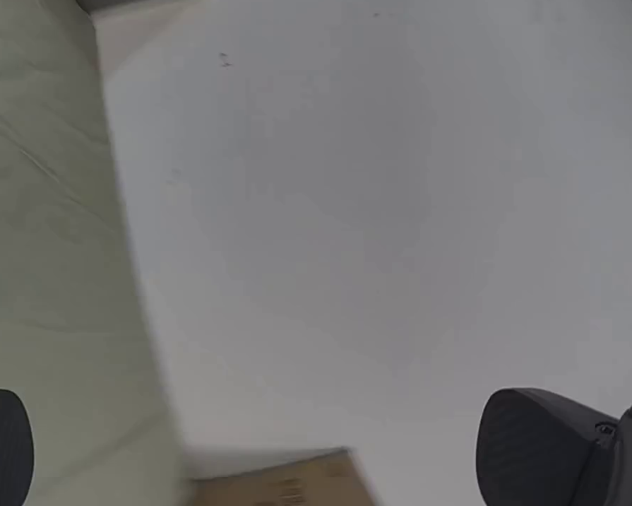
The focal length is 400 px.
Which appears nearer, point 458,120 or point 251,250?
point 251,250

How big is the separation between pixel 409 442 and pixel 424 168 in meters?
0.86

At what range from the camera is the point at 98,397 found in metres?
0.62

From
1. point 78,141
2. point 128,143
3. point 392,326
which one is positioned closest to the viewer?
point 78,141

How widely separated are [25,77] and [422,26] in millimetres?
1262

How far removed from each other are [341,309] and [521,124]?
92.7cm

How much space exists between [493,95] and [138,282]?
4.366 ft

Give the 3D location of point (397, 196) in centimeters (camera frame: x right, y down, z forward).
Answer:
(24.9, -16.5, 119.9)

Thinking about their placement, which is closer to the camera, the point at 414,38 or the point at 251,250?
the point at 251,250

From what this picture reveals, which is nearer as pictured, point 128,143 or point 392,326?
point 128,143

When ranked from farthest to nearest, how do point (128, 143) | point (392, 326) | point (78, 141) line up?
1. point (392, 326)
2. point (128, 143)
3. point (78, 141)

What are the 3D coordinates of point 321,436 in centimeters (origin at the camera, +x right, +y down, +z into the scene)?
(3.1, 55.4, 114.6)

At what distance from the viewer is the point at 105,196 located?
884 mm

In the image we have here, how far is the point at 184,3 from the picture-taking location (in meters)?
1.08

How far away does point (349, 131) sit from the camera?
1.18 m

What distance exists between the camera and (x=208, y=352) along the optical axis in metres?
1.09

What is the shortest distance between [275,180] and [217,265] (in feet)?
0.96

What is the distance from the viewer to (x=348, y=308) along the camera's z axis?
1.16 metres

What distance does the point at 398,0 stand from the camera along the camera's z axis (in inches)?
48.68

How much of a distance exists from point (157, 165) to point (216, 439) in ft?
2.72

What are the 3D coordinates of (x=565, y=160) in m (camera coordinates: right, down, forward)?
(0.969, -0.318, 1.340)

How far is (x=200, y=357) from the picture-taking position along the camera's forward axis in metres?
1.08

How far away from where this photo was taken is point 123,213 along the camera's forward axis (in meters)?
1.03
